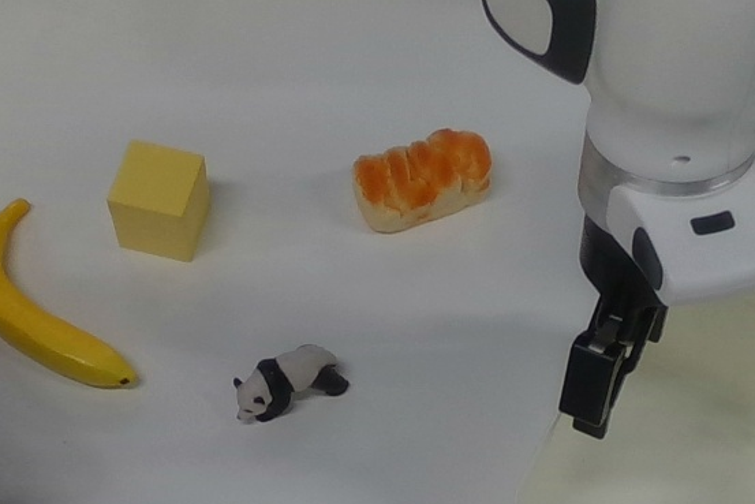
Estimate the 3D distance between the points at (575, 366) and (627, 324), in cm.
3.9
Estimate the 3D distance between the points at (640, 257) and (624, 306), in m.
0.07
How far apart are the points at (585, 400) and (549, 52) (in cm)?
21.7
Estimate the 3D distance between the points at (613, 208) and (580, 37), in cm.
8.9
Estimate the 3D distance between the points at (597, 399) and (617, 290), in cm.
6.7
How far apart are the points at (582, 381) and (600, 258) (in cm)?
7.4
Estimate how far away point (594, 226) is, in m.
0.68
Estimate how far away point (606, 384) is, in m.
0.71
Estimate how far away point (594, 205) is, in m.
0.65
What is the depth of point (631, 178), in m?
0.62
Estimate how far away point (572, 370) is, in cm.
71.2
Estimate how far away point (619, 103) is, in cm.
59.3
